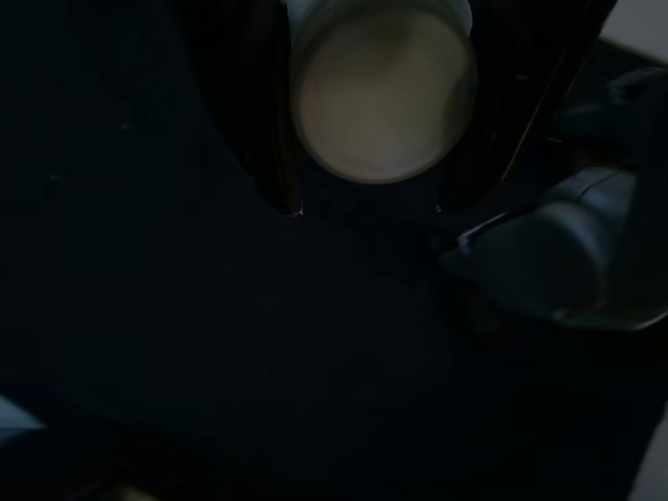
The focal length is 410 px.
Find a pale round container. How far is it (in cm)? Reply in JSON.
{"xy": [381, 89], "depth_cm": 7.4}
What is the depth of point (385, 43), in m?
0.068
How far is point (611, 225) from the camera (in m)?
0.233
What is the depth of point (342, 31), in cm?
6.7
